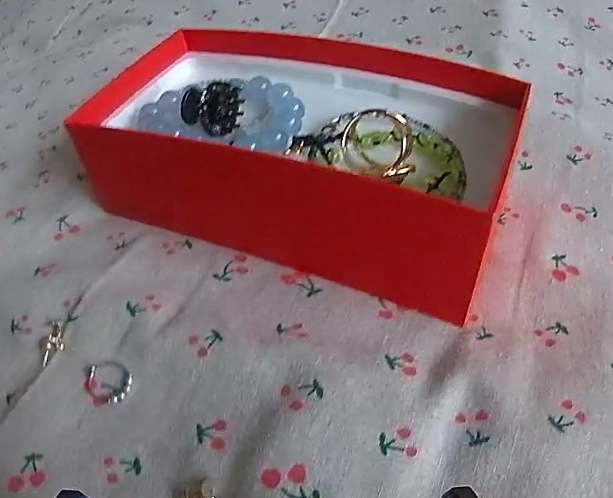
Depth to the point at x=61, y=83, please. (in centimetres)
About 36.4 centimeters

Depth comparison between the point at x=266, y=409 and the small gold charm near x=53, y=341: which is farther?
The small gold charm near x=53, y=341

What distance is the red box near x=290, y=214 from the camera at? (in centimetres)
About 18.6 centimeters

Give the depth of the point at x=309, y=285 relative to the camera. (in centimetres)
About 20.1 centimeters

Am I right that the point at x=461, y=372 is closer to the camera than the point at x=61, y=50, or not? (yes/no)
Yes

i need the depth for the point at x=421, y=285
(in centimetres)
About 17.9 centimeters

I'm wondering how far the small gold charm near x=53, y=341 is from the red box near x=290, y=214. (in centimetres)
About 10.5 centimeters

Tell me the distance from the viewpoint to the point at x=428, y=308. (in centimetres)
About 18.5 centimeters

